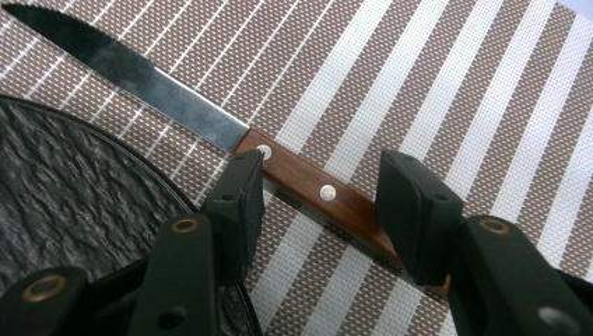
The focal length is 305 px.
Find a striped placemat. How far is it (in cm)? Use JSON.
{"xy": [448, 90], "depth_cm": 13.2}
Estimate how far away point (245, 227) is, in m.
0.07
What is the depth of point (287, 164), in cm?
11.2
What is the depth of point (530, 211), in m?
0.12
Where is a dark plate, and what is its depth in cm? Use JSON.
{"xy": [64, 194], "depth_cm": 9.3}
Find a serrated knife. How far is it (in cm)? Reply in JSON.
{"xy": [210, 122], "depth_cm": 11.9}
